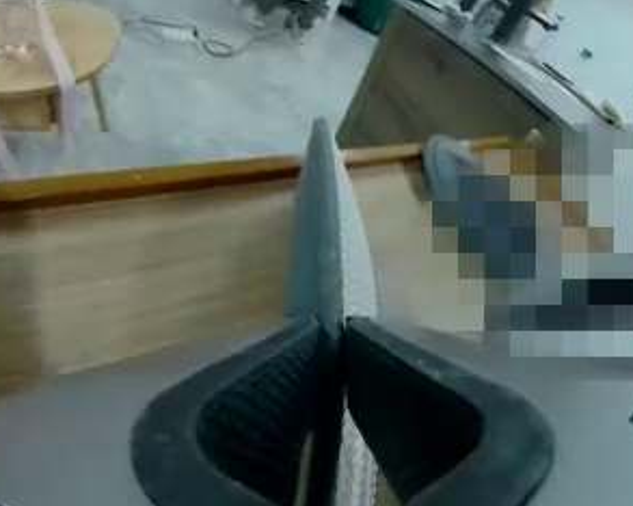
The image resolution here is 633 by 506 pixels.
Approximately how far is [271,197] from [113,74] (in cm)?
144.6

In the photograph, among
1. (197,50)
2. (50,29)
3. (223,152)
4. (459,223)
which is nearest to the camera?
(459,223)

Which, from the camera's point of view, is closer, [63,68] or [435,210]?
[435,210]

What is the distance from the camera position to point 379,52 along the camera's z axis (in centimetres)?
63.4

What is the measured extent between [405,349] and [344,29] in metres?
3.13

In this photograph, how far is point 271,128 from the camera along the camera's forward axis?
133.6 centimetres

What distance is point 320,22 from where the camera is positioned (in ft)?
7.74

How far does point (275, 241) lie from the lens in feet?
0.69

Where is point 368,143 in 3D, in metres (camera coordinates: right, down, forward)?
(0.127, -0.261, 0.751)

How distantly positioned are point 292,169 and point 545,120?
0.41 meters

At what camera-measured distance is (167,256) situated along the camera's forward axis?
178 mm

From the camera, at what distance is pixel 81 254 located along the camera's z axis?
0.515ft

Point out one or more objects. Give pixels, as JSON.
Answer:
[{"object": "white-soled slipper", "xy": [322, 232]}]

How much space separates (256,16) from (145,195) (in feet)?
7.72

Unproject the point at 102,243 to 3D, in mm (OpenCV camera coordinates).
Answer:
(-117, 0, 164)

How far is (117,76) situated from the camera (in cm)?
114.4

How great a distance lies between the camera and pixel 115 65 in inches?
46.21

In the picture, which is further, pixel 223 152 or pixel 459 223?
pixel 223 152
